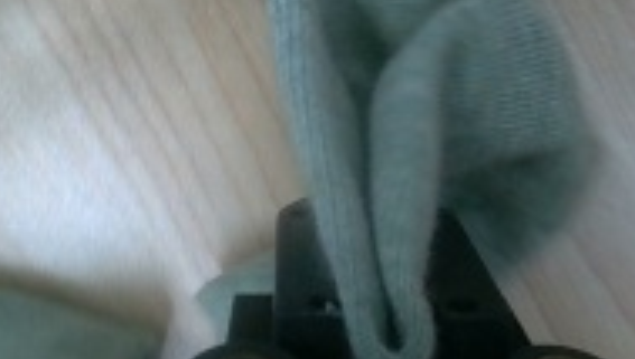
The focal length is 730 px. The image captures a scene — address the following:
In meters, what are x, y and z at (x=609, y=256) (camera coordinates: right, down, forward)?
(0.057, 0.015, 0.145)

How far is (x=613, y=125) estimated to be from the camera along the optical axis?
0.465 feet

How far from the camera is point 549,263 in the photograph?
0.472 ft

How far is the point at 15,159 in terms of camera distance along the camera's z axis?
0.446 feet

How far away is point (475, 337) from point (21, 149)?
9.5cm

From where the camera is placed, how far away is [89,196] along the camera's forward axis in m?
0.138

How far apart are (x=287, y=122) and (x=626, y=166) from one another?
0.216 feet

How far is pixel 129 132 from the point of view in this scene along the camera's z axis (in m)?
0.137

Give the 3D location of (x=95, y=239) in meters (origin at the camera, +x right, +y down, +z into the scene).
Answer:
(-0.043, 0.012, 0.139)

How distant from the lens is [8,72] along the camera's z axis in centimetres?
13.4

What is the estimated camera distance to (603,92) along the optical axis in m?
0.141

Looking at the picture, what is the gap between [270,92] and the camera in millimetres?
137

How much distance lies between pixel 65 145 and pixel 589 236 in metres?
0.102

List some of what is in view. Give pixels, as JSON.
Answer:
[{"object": "green sock", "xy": [418, 92]}]
